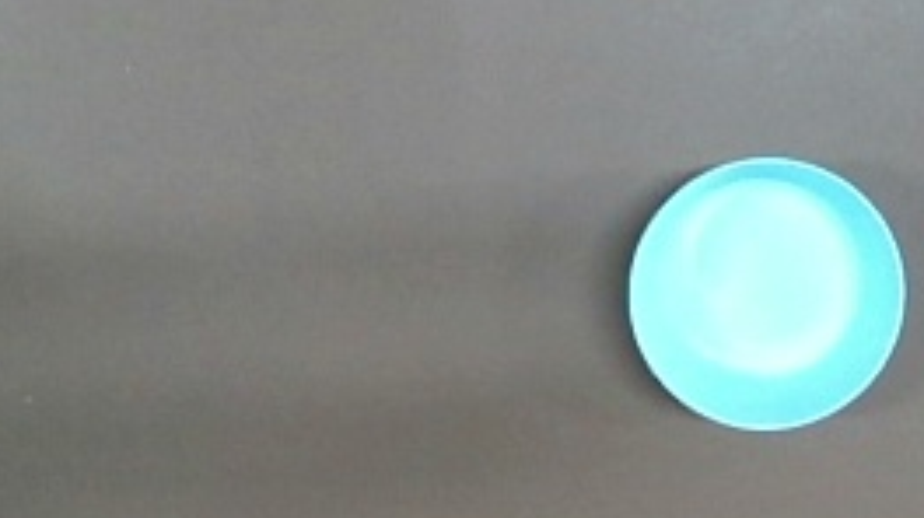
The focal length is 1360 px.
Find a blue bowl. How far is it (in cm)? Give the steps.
Location: (768, 295)
Opposite edges: (628, 295), (908, 295)
Size in the image = 908 − 628 = 280 px
Actual size ≈ 12.3 cm
Depth = focal length × actual size / size in the image = 1360 × 12.3 / 280 = 59.7 cm
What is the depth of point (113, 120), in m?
0.608
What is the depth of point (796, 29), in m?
0.605
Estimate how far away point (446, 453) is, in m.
0.622
